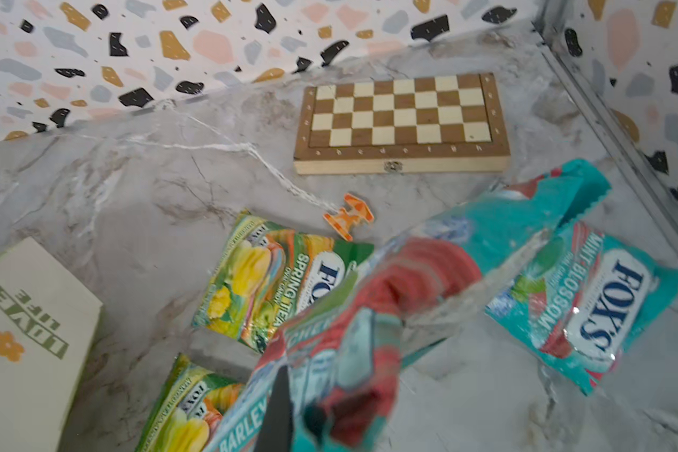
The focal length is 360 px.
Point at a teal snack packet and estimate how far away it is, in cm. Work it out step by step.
Pixel: (581, 302)
Opposite edges: (536, 352), (630, 245)
Apparent size = √((630 - 536)² + (352 - 245)²) = 142 px
Physical size ≈ 11.8 cm
Depth = focal length · physical size / apparent size = 360 · 11.8 / 142 = 29.9 cm
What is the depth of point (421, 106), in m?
0.437
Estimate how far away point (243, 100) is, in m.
0.563
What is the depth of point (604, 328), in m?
0.271
